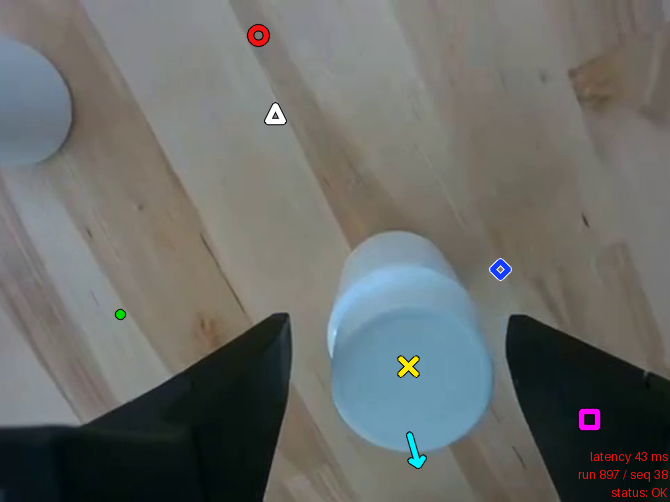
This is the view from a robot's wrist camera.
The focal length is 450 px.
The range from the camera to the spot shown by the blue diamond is 164 millimeters.
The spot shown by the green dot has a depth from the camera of 177 millimeters.
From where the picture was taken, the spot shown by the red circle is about 152 millimeters away.
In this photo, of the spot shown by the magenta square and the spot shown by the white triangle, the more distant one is the spot shown by the white triangle.
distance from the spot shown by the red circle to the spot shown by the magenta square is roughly 145 millimeters
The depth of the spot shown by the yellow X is 98 millimeters.
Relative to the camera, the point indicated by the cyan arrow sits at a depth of 184 millimeters.
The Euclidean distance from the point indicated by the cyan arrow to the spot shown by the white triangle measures 149 millimeters.
